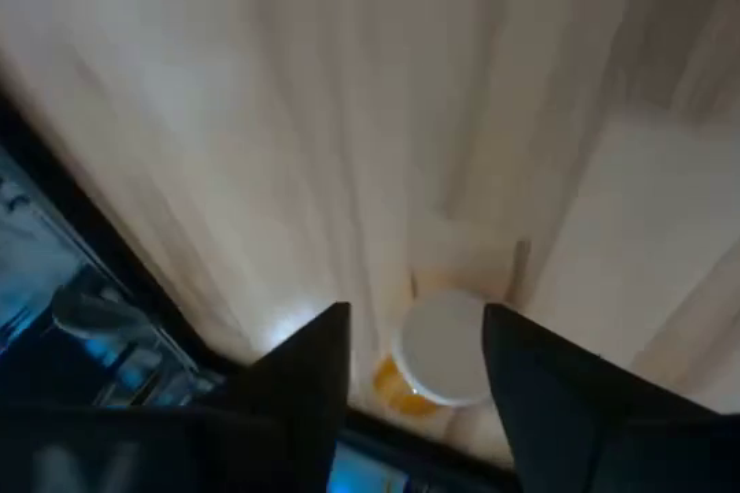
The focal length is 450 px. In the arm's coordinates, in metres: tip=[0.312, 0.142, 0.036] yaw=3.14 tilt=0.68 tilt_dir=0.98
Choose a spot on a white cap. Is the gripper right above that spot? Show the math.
White cap: pixel (432, 359)
Spot straight below the gripper: (480, 199)
Offset right in the image ≈ 0.001 m
Offset up in the image ≈ -0.048 m
Image right, in the arm's axes = (cos(yaw), sin(yaw)) = (cos(3.14), sin(3.14)) = (-1.000, 0.002)
Image up, in the arm's axes = (-sin(yaw), cos(yaw)) = (-0.002, -1.000)
Move = offset right × image right + offset up × image up = 0.001 × (-1.000, 0.002) + (-0.048) × (-0.002, -1.000) = (-0.001, 0.048) m
Target = tip + move = (0.312, 0.142) + (-0.001, 0.048) = (0.311, 0.190) m
Length of the move = √((-0.001)² + 0.048²) = 0.048 m
Lined up (within 0.02 m)? 0.048 ≥ 0.02, so no
